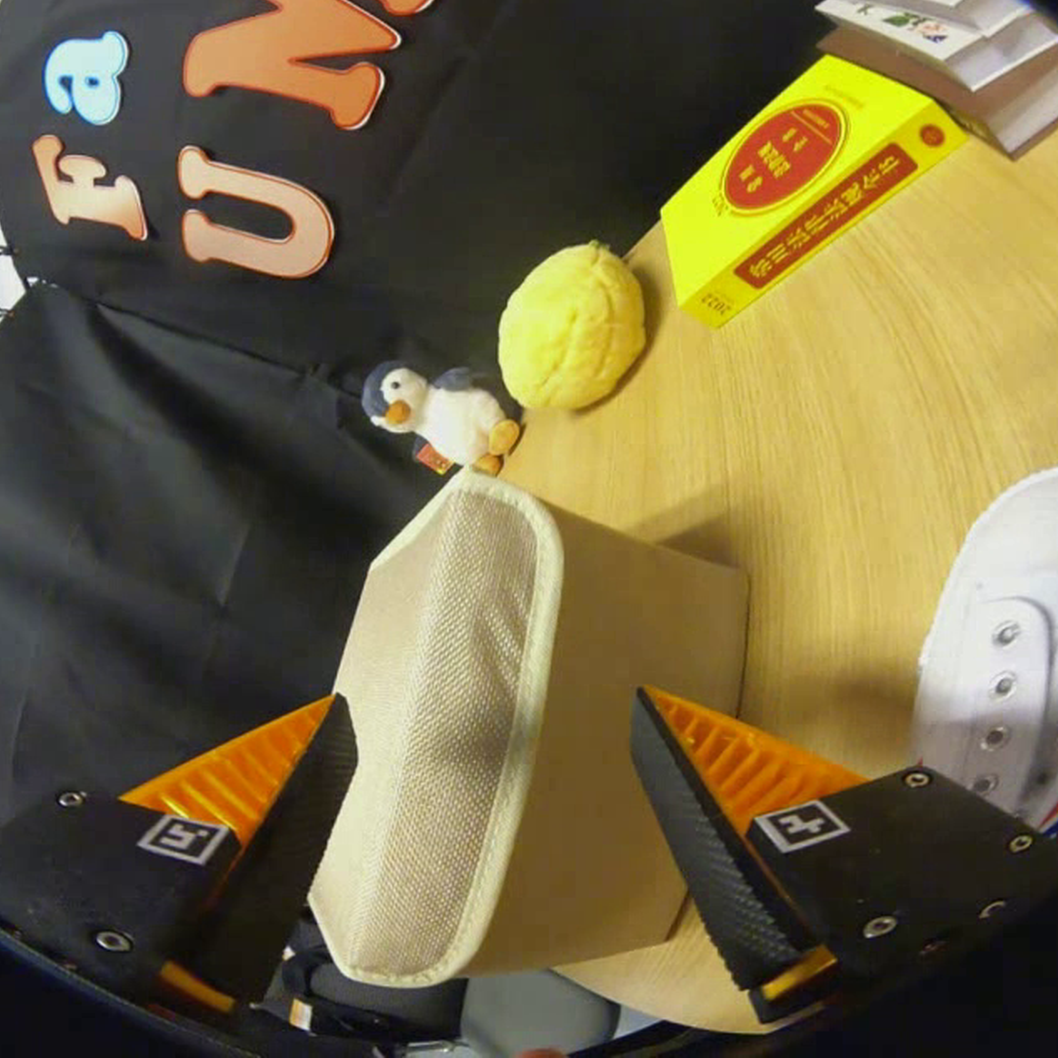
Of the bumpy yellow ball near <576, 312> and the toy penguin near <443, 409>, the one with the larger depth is the toy penguin.
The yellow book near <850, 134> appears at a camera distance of 21.3 cm.
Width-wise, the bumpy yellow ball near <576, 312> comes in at 12.5 cm.
